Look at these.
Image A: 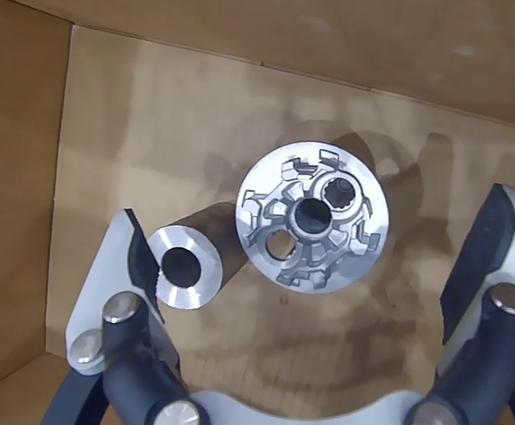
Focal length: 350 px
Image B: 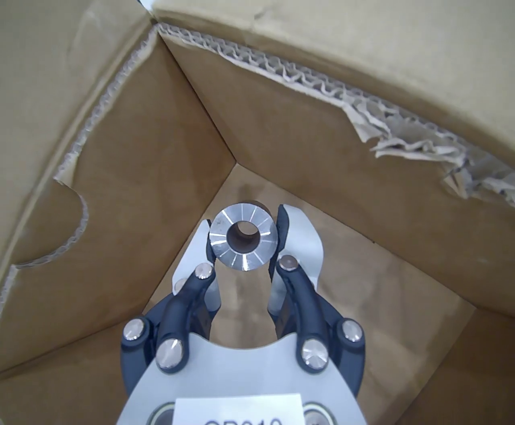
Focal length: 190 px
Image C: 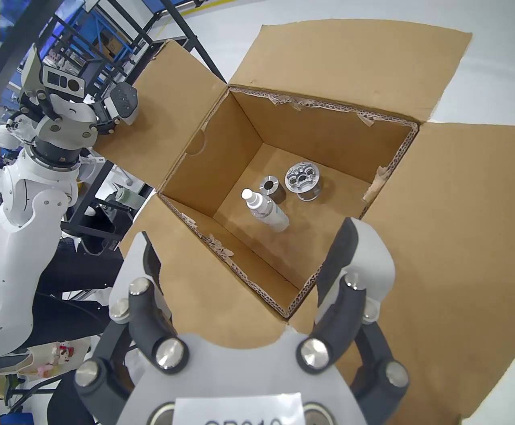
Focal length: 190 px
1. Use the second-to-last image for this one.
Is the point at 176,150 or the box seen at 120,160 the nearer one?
The box seen at 120,160.
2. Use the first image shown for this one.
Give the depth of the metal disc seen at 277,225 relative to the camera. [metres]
Approximately 0.128 m.
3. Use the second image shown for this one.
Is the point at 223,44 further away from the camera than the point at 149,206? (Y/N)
N.
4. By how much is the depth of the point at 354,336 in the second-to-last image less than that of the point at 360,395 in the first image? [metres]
0.137 m.
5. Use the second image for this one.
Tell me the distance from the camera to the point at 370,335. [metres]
Approximately 0.180 m.
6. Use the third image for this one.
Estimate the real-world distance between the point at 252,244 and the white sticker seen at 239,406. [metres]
Approximately 0.348 m.
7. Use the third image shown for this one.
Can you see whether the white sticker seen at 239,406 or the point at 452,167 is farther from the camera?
The point at 452,167.
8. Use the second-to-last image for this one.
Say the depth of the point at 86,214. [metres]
Approximately 0.109 m.
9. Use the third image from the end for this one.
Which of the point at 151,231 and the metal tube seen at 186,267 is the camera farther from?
The point at 151,231.
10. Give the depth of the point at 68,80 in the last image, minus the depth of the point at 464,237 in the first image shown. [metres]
0.112 m.
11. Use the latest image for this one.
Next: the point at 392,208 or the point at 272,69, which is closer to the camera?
The point at 392,208.
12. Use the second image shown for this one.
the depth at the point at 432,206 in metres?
Approximately 0.083 m.
